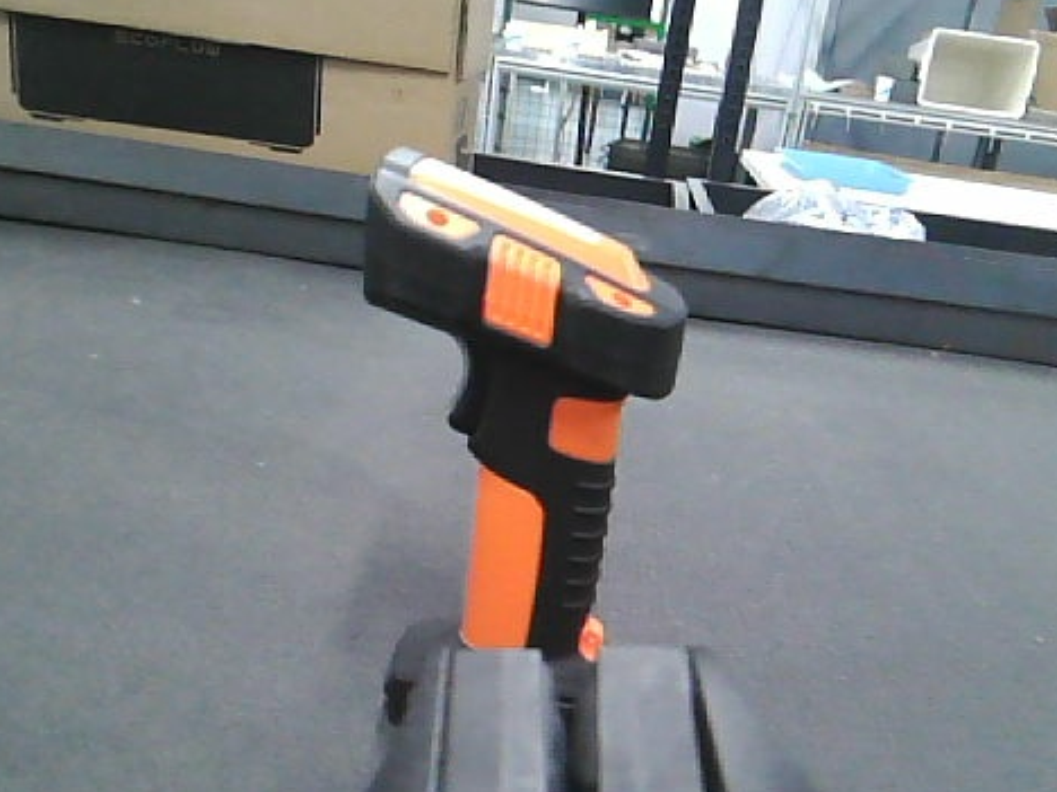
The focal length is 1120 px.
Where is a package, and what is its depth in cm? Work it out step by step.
Pixel: (312, 111)
Endpoints: (162, 142), (177, 37)
Span in pixels = √((177 - 162)² + (142 - 37)²) = 106 px
Real span ≈ 8.5 cm
Distance = focal length · real span / span in pixels = 1120 · 8.5 / 106 = 89.8 cm
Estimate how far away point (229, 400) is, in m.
0.63
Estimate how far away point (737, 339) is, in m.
0.88
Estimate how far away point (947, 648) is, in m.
0.47
